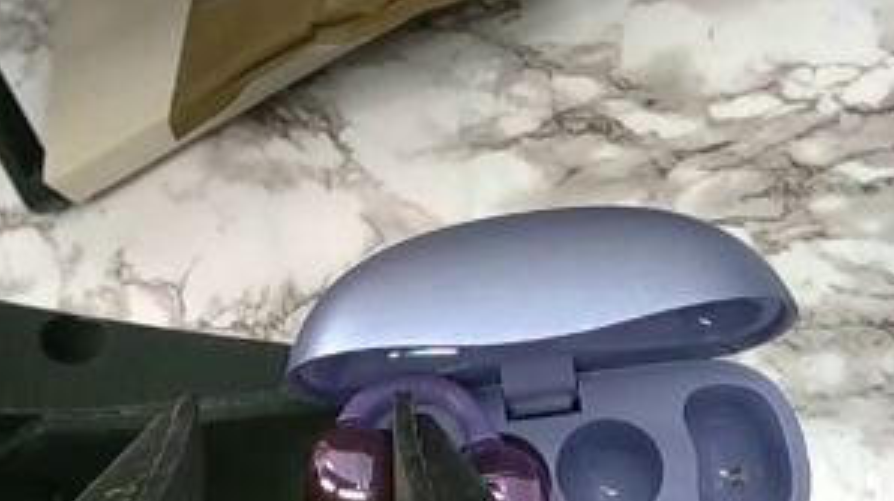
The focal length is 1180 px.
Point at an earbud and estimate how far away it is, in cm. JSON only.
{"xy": [352, 496], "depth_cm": 15.2}
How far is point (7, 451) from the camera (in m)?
0.168
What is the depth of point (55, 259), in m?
0.601
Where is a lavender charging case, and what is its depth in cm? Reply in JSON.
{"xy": [592, 328], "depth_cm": 13.3}
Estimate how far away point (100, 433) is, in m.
0.166
